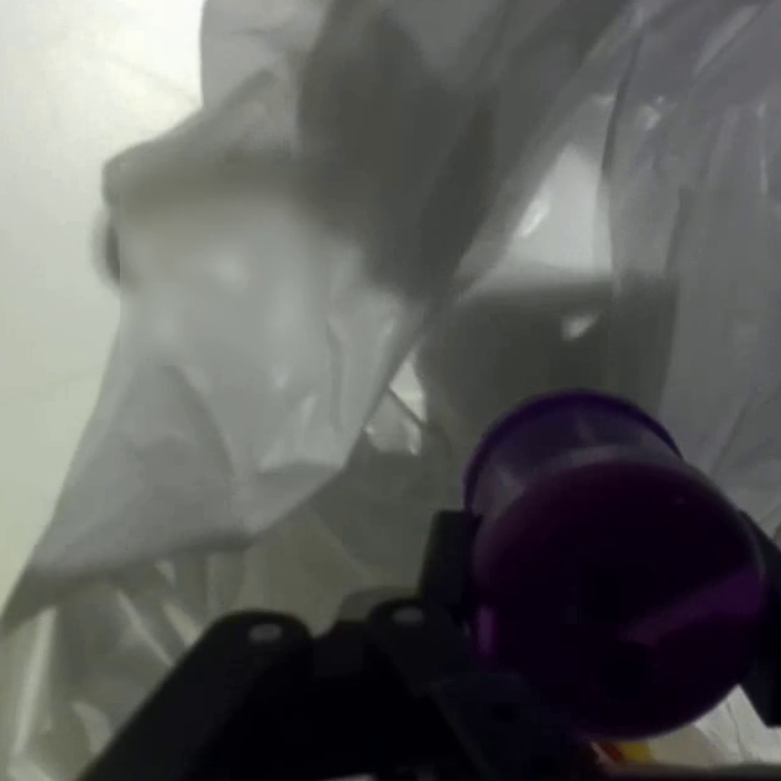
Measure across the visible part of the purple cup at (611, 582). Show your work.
Actual size ~ 6.5 cm
Edge pixels: (481, 443), (721, 700)
Apparent size = sqrt((721 - 481)**2 + (700 - 443)**2) = 352 px
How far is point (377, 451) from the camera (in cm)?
20.6
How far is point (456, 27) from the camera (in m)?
0.161
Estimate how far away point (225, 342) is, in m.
0.121
